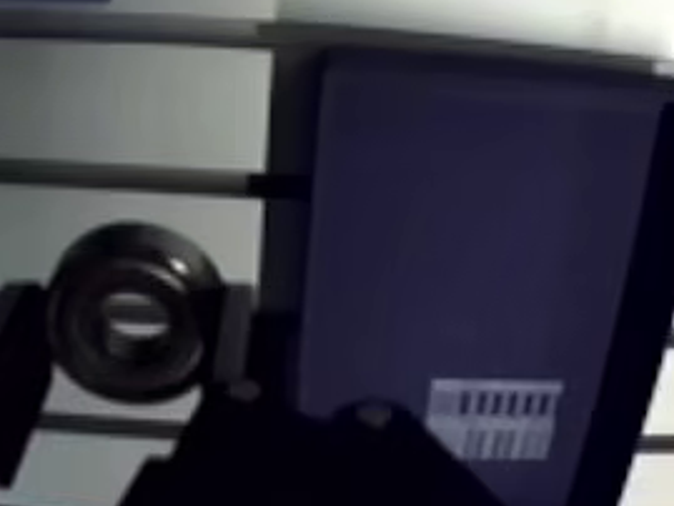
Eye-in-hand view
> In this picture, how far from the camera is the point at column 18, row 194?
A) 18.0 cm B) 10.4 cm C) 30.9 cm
C
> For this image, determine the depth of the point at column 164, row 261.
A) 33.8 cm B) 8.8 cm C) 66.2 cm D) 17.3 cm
D
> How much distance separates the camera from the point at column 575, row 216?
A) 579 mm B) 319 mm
B
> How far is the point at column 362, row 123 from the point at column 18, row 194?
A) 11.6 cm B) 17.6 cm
A
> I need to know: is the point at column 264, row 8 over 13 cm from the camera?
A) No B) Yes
B
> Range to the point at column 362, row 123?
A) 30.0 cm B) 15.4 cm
A
